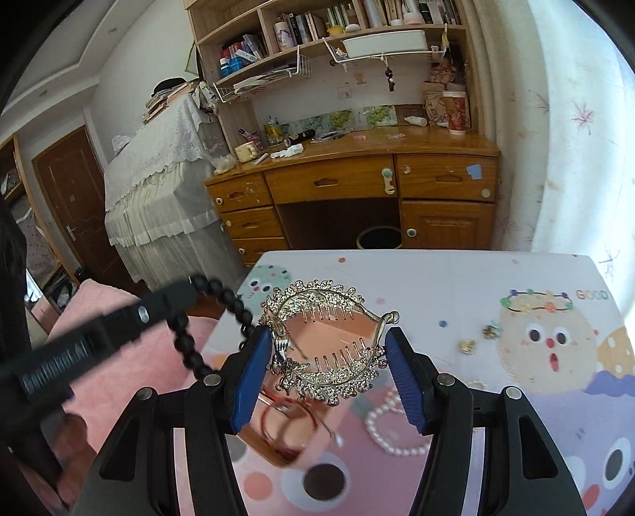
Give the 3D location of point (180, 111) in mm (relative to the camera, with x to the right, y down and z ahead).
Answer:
(-752, -822, 879)

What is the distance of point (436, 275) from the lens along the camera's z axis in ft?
1.135

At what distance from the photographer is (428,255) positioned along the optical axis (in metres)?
0.380

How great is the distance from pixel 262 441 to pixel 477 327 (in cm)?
28.3

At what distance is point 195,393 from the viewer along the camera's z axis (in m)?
0.067

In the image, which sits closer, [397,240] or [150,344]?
[150,344]

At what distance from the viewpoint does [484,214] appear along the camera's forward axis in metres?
0.699

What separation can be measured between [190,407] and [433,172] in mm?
810

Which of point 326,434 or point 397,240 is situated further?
point 397,240

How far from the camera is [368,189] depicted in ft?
2.638

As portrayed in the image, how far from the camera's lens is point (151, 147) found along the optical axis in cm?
101.9

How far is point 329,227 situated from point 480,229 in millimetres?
825

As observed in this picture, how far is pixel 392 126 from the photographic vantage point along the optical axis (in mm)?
1020

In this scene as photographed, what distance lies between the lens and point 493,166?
1.907 ft

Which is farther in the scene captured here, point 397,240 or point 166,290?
point 397,240

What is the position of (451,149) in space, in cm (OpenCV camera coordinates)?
(37.6, -37.5, 60.8)

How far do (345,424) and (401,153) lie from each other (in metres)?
0.731
